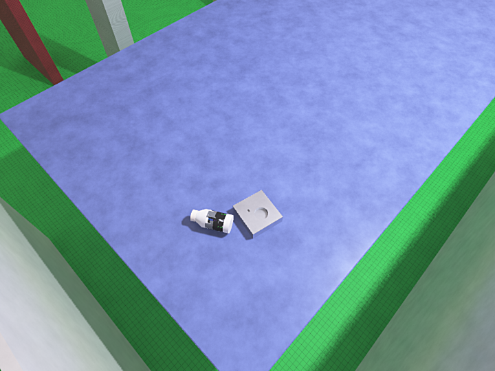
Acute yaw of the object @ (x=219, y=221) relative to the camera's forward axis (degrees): 76
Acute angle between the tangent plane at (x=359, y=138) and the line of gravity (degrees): 90
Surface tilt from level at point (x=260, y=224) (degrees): 1
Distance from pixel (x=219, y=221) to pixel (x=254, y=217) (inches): 3.7
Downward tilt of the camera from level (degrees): 57
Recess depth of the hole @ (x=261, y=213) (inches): 0.4
